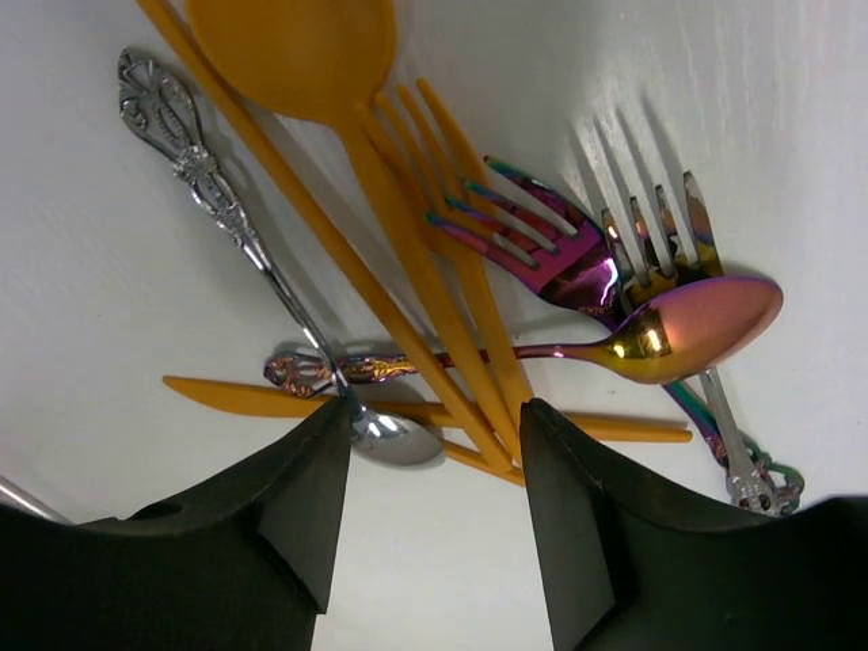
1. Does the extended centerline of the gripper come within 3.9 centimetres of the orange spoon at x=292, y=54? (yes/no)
no
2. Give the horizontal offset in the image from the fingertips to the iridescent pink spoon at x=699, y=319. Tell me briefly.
Around 7.4 centimetres to the right.
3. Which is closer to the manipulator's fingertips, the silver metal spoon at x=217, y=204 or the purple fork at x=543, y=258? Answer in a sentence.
The purple fork is the closer one.
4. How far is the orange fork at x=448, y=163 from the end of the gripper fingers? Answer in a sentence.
The fingertips are 6.6 centimetres from the orange fork at x=448, y=163.
